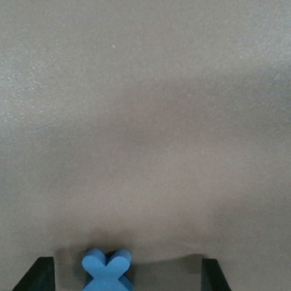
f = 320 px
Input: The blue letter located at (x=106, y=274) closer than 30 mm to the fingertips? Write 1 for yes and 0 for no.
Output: 1
